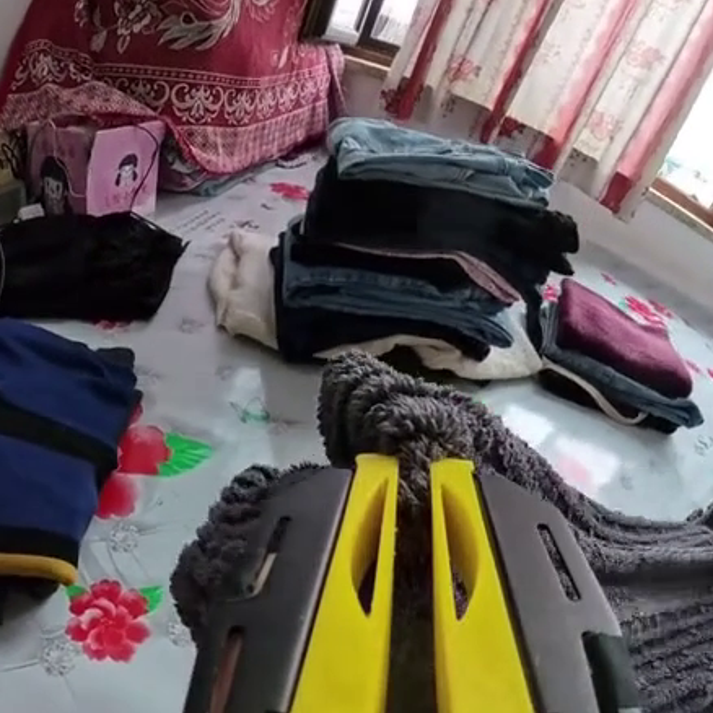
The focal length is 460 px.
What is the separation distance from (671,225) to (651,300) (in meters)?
0.365

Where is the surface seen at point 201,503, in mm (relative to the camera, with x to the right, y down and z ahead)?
(-182, 160, 496)

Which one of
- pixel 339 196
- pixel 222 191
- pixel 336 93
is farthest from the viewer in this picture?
pixel 336 93

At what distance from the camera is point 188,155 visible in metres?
1.082

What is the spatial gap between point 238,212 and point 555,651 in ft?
4.110

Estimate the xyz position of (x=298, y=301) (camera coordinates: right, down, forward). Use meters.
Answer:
(-0.086, -0.082, 0.688)

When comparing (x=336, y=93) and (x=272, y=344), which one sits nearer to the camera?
(x=272, y=344)

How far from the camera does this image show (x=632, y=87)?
4.887 ft

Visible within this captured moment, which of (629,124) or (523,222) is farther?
(629,124)

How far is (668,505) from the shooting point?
0.715 metres

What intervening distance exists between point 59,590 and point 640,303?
6.542 feet

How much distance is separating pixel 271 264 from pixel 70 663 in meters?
0.730

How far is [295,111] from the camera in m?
1.539

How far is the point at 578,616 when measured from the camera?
0.216ft

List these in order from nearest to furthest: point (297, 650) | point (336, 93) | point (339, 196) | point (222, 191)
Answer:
point (297, 650), point (339, 196), point (222, 191), point (336, 93)

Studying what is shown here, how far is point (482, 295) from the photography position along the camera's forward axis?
0.724 meters

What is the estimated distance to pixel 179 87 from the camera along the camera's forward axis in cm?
102.0

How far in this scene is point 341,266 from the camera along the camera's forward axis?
27.29 inches

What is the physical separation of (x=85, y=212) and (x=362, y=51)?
1.571 metres

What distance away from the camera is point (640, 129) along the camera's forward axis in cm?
152.8

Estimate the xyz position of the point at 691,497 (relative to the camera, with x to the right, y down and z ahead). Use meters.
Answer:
(0.692, 0.265, 0.754)

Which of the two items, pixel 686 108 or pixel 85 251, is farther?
pixel 686 108

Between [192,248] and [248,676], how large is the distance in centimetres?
101.5
